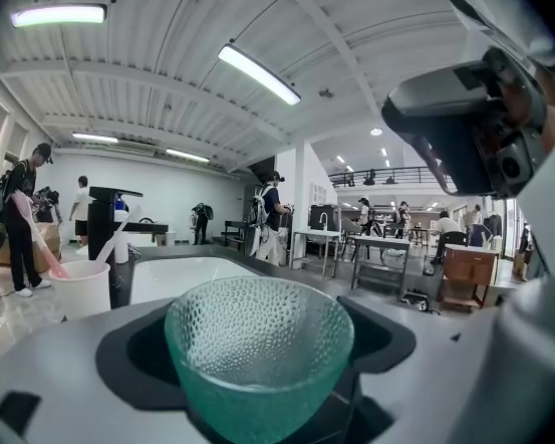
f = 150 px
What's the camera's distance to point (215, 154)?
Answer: 373.9 centimeters
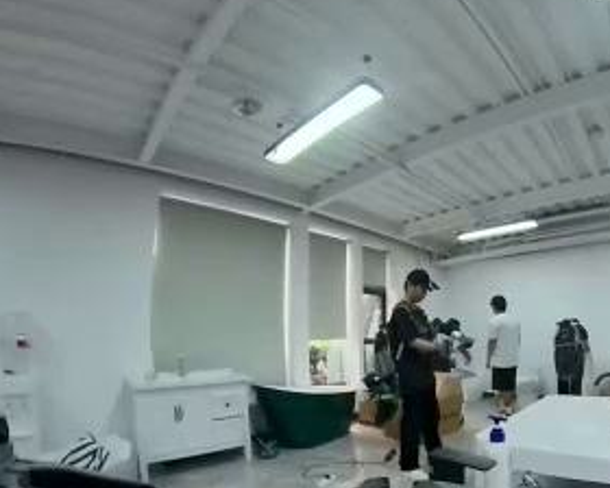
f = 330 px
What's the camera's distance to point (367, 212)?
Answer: 455.1 centimeters
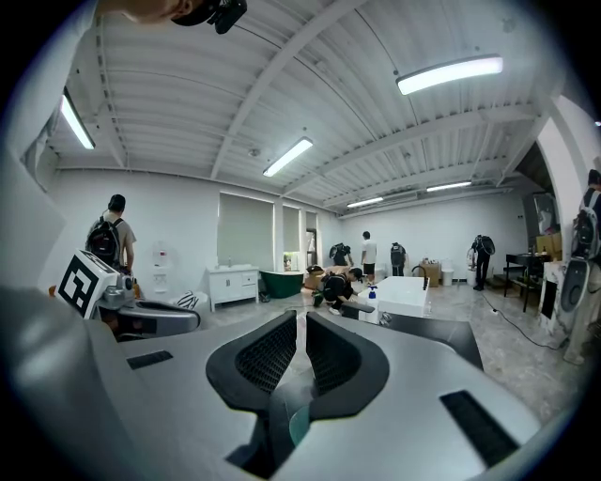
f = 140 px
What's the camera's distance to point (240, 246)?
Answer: 324.8 centimeters
